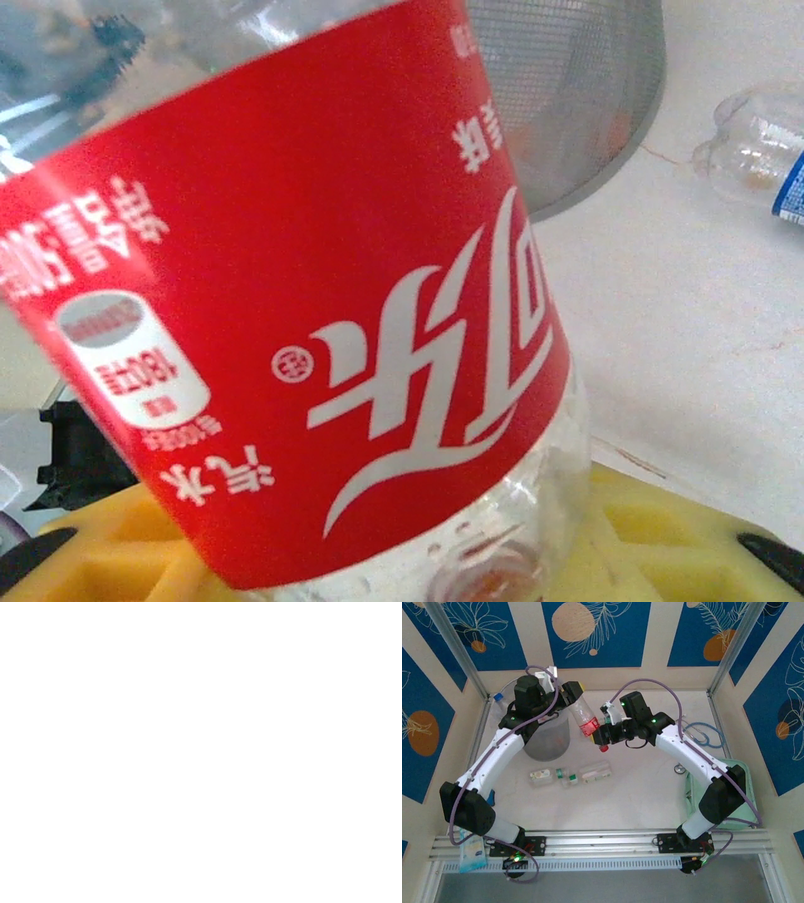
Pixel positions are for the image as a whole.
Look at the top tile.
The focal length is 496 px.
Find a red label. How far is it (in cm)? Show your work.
Location: (315, 315)
Edge pixels: (202, 85), (411, 539)
Size in the image = sqrt((411 - 202)^2 + (539 - 85)^2) = 500 px
Physical size: about 5.3 cm
Depth = focal length * physical size / size in the image = 496 * 5.3 / 500 = 5.3 cm
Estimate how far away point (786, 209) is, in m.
0.23
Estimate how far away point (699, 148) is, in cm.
26.7
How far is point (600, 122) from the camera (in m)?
0.29
